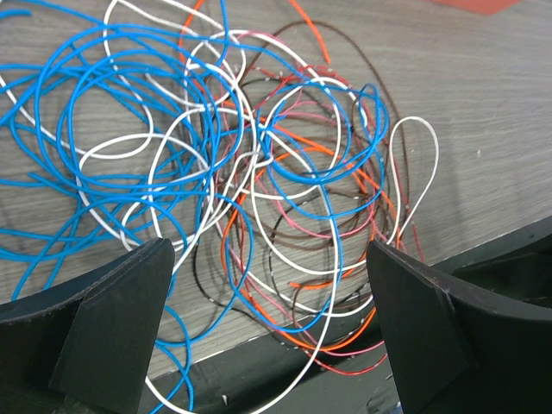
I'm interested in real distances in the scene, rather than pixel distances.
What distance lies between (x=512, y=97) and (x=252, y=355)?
0.424 metres

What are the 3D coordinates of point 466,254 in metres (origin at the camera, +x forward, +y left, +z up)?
(0.344, -0.194, -0.047)

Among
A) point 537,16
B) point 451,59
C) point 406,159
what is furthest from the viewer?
point 537,16

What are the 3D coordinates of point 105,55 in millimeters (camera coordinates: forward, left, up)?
(179, 91, 82)

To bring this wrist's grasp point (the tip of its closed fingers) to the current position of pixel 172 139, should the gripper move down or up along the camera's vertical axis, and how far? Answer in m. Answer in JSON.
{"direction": "up", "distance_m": 0.056}

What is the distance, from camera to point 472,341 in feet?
0.236

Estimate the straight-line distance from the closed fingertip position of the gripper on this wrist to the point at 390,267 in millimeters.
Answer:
53

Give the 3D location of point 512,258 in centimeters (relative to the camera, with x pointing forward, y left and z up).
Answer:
(25.7, -18.1, -3.8)

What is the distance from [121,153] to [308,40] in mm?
160

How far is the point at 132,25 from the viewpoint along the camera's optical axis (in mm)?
173

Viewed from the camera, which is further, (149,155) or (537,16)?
(537,16)

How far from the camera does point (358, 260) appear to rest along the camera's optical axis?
0.864 feet

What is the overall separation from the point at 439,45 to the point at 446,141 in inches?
3.83

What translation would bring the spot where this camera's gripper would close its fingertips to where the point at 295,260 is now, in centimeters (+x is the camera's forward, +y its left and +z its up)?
(8.5, -1.6, -1.8)

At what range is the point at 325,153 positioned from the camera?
0.252 meters

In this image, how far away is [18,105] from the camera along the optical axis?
15.3 centimetres

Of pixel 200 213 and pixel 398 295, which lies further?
pixel 200 213

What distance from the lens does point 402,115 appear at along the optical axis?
30.0 cm

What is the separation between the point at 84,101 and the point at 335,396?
0.822ft

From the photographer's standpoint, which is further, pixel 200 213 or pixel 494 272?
pixel 494 272

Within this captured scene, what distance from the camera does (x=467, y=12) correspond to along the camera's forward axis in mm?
365

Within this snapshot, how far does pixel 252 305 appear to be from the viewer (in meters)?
0.210

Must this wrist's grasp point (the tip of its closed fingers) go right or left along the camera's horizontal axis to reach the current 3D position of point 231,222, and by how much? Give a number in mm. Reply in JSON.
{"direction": "left", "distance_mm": 23}

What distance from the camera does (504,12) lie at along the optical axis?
1.336ft

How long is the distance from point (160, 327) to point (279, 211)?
3.96 inches

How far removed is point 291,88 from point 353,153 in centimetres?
7.0

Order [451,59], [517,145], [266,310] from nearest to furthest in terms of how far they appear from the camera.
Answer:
[266,310] < [451,59] < [517,145]
